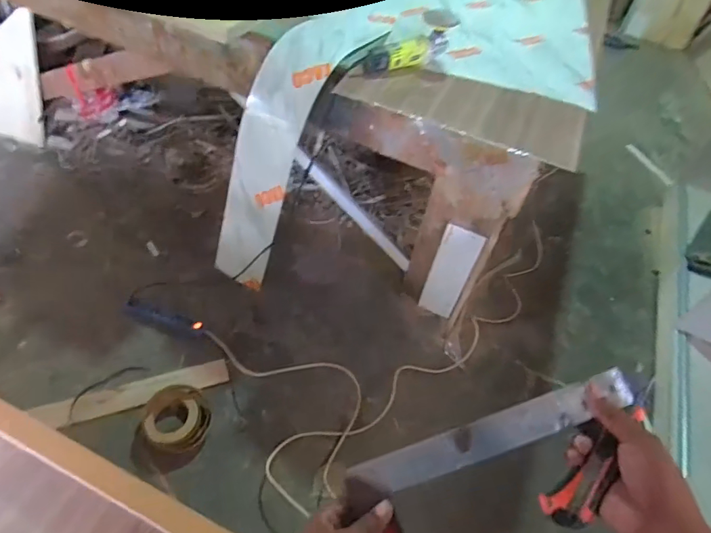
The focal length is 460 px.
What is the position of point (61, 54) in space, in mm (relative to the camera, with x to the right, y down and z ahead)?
(-1467, -1061, 2303)

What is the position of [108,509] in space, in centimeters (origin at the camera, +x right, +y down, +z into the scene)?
(-42.9, 42.2, 79.9)

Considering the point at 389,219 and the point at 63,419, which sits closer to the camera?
the point at 63,419

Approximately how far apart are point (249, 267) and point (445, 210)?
2.326ft

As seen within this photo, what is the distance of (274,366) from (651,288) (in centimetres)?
163.1

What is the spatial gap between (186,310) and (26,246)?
74.0cm

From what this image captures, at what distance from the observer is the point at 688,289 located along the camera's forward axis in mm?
1872

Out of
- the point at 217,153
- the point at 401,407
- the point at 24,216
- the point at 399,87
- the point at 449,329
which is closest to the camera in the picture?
the point at 399,87

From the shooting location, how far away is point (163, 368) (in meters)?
1.53

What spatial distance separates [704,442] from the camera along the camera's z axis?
141.5 cm

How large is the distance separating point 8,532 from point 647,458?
0.97 metres

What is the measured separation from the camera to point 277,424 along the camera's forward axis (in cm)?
146.1

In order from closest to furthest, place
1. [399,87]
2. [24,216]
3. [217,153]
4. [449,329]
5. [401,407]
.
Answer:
1. [399,87]
2. [401,407]
3. [449,329]
4. [24,216]
5. [217,153]

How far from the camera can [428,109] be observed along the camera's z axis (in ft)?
4.02

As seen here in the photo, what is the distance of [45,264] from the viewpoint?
1768 mm

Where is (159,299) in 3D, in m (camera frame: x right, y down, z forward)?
(-0.718, 0.120, 1.687)

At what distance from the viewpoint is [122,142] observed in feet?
7.37

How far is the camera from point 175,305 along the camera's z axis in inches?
65.71

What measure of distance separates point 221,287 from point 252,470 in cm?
65.3

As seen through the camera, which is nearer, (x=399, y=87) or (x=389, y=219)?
(x=399, y=87)

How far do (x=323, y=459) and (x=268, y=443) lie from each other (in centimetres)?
18.5

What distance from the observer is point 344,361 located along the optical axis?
171.7cm

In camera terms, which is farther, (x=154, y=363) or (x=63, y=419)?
(x=154, y=363)
